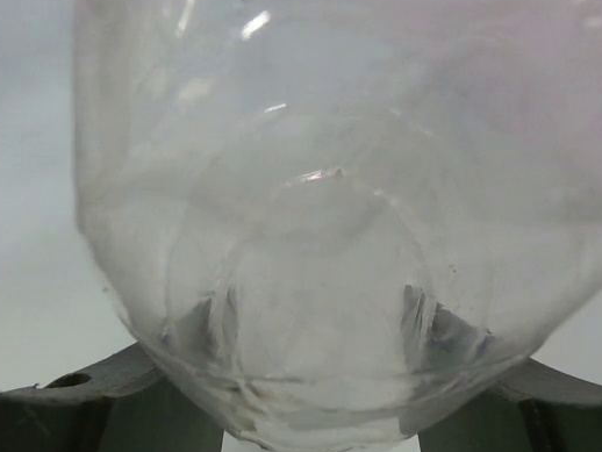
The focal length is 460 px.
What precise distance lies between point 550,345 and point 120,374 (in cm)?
44.9

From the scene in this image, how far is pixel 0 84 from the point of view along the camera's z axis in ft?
1.60

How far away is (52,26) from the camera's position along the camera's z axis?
21.95 inches

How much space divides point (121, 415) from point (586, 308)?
20.49 inches

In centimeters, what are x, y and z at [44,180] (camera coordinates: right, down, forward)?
(-23.5, -4.1, 42.9)

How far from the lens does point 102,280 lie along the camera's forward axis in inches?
15.06

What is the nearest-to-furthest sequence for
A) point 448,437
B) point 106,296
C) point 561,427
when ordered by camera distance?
1. point 561,427
2. point 448,437
3. point 106,296

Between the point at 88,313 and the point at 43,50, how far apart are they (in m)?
0.34

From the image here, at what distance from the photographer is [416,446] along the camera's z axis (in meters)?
0.35

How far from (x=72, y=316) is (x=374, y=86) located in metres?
0.41

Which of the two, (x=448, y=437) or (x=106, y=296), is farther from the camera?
(x=106, y=296)

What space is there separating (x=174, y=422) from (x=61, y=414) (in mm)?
38

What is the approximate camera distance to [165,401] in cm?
8.0

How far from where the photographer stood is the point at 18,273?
0.37 m

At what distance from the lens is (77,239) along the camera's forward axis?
0.40 metres

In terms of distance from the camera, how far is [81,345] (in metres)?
0.35

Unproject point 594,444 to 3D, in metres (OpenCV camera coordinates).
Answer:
(0.032, 0.024, 0.046)

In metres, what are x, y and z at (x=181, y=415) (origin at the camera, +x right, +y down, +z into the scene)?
(-0.023, 0.037, 0.089)

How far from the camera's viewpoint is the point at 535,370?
3.18 inches

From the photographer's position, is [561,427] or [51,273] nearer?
[561,427]

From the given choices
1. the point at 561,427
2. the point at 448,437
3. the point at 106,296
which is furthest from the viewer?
the point at 106,296

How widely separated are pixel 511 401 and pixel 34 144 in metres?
0.49
